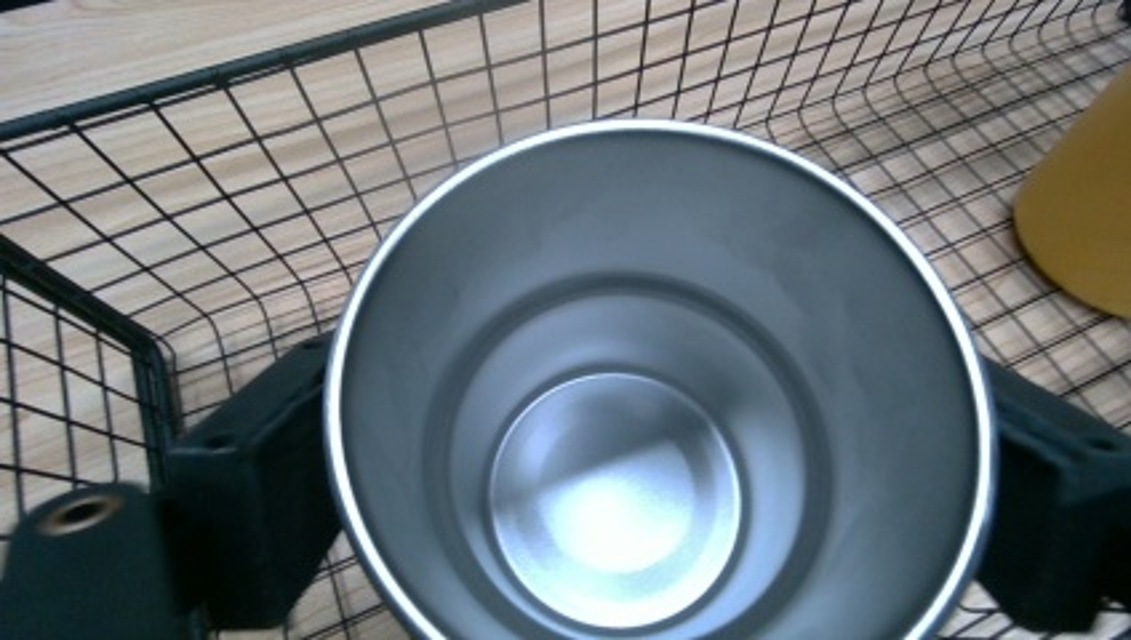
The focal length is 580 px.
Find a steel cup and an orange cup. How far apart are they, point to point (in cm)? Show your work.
Steel cup: pixel (654, 332), depth ≈ 13.3 cm
Orange cup: pixel (1081, 201), depth ≈ 15.1 cm
Gap in the image plane ≈ 12.0 cm
Depth gap = 15.1 - 13.3 = 1.8 cm
Total distance = sqrt(gap in the image plane^2 + depth gap^2) = sqrt(12.0^2 + 1.8^2) = 12.1 cm
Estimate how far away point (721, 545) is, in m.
0.13
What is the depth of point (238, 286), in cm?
17.1
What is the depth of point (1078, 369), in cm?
15.9
